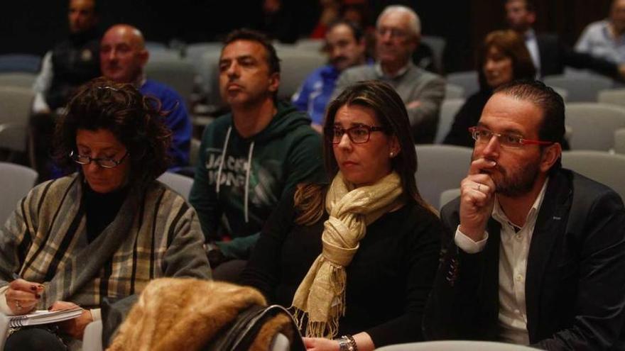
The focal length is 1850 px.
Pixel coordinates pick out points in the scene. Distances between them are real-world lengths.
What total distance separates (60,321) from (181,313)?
1265mm

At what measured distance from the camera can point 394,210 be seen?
16.8ft

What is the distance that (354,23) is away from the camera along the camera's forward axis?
11803 mm

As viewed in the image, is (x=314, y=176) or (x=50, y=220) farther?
(x=314, y=176)

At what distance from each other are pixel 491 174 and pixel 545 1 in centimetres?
1333

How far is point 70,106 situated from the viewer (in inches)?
203

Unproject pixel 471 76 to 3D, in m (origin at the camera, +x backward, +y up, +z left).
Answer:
(-12.51, 0.67, -1.08)

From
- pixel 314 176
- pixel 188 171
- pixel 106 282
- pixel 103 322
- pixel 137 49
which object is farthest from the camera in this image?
pixel 137 49

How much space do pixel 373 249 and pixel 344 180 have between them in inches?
11.9

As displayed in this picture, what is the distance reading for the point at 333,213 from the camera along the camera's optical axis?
505 centimetres

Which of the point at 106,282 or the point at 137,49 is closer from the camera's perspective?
the point at 106,282

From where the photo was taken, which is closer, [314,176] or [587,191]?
[587,191]

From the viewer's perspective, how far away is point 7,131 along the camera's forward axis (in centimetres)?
996

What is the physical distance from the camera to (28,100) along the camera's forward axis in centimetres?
1004

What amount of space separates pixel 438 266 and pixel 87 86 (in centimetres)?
116

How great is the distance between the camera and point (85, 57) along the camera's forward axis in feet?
37.2

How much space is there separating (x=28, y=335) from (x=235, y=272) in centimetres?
135

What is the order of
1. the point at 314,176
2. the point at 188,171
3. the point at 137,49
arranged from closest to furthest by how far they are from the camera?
the point at 314,176
the point at 188,171
the point at 137,49

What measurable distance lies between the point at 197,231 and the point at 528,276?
3.62 ft

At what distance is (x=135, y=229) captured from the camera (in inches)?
203

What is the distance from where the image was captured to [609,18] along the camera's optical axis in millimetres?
15144

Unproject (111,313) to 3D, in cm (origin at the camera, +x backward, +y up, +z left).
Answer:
(-409, -30, 44)

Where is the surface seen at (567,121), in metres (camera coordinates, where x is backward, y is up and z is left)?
(-8.78, 0.26, -1.21)
